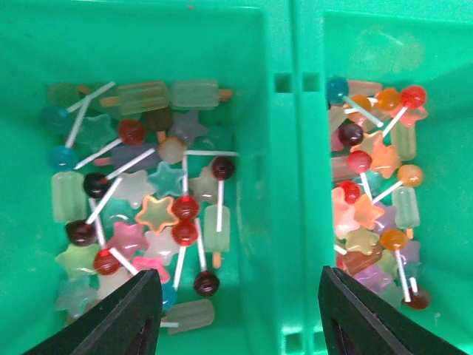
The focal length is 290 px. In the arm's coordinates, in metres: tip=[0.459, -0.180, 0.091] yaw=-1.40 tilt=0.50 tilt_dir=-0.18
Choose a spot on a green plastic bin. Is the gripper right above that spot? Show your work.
Green plastic bin: pixel (273, 51)
Going straight down, the gripper lands at: (218, 245)
Offset right in the image ≈ 0.013 m
Offset up in the image ≈ 0.079 m
Image right, in the arm's axes = (cos(yaw), sin(yaw)) = (cos(-1.40), sin(-1.40)) = (0.170, -0.985)
Image up, in the arm's axes = (-sin(yaw), cos(yaw)) = (0.985, 0.170)
Move = offset right * image right + offset up * image up = 0.013 * (0.170, -0.985) + 0.079 * (0.985, 0.170) = (0.080, 0.001) m
Target = tip + move = (0.459, -0.180) + (0.080, 0.001) = (0.539, -0.179) m
Length of the move = sqrt(0.080^2 + 0.001^2) = 0.080 m
Lined up (within 0.02 m)? 0.080 >= 0.02, so no
